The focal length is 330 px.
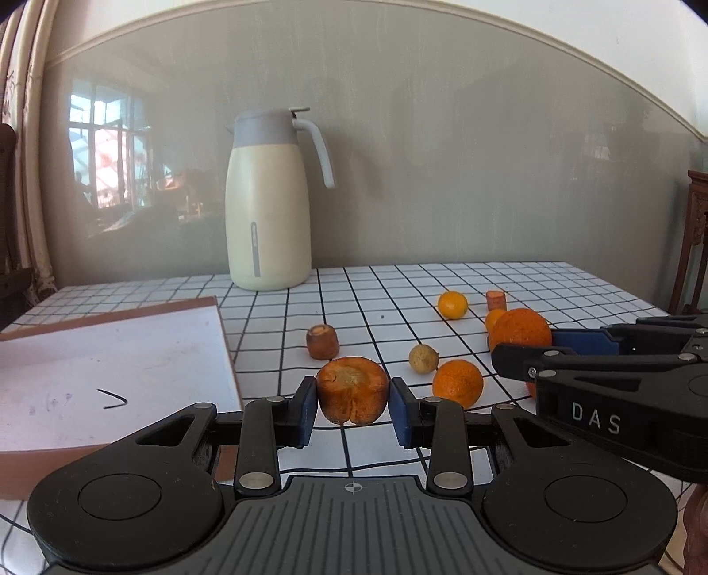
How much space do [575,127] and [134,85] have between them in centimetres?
97.5

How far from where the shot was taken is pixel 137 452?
61mm

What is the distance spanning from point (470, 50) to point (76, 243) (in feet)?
3.04

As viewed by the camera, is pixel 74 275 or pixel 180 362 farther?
pixel 74 275

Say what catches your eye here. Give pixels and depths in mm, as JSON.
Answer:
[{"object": "little brown fruit", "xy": [424, 358], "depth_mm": 276}, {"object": "table", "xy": [553, 283], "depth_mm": 516}, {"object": "jug", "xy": [268, 201], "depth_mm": 436}, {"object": "carrot chunk", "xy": [353, 389], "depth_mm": 137}, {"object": "box", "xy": [111, 376], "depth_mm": 255}]

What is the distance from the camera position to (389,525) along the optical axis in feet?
0.16

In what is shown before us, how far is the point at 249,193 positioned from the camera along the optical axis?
429 mm

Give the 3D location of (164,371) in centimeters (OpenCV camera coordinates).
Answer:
(-17.9, 6.3, 27.3)

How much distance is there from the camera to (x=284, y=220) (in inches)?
17.86

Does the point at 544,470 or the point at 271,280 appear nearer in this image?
the point at 544,470

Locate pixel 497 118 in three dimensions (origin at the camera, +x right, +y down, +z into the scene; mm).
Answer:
(298, -384, 555)

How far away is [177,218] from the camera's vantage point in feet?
1.81

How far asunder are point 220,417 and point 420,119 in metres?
0.62

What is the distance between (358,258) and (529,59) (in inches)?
24.11

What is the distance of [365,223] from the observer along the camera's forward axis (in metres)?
0.60

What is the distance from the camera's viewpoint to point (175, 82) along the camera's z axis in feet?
1.48

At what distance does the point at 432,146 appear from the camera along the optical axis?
56.6 centimetres

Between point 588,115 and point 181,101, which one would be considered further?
point 588,115
